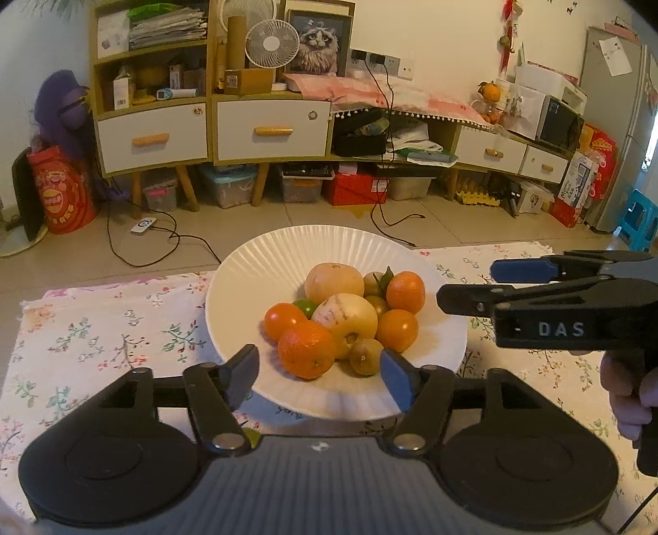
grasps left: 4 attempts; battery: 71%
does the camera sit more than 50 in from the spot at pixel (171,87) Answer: No.
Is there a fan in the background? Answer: Yes, there is.
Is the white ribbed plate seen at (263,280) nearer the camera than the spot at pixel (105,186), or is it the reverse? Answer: white ribbed plate seen at (263,280)
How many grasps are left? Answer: 4 attempts
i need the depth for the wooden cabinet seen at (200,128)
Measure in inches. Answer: 31.8
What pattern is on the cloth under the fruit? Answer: It has a floral pattern with small flowers and leafy sprigs.
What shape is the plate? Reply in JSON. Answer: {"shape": "round"}
